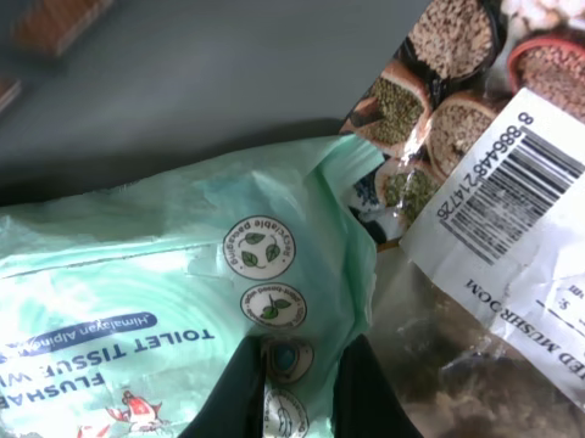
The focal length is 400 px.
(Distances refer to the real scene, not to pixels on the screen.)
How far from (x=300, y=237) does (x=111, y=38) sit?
0.057m

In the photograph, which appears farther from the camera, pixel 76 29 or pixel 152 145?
pixel 152 145

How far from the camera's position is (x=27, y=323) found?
0.084m

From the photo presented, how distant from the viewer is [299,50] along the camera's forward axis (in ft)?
0.281

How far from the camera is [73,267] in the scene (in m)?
0.082

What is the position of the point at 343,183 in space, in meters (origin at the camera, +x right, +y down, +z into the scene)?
(0.011, -0.008, 0.085)

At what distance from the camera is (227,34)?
8.6cm

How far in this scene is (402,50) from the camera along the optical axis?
0.082m

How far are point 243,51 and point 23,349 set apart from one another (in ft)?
0.268

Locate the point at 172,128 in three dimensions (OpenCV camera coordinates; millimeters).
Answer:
(-29, -22, 94)

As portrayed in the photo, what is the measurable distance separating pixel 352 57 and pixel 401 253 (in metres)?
0.044

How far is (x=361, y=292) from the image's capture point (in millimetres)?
83

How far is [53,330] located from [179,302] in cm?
2.9

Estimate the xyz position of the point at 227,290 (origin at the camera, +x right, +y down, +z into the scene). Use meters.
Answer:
(-0.014, 0.015, 0.082)

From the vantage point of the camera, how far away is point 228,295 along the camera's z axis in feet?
0.270

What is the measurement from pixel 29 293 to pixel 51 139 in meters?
0.037

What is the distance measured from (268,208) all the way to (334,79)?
1.25 inches

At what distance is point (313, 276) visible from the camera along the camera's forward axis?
8.1 cm

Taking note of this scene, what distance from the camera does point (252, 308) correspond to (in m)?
0.082
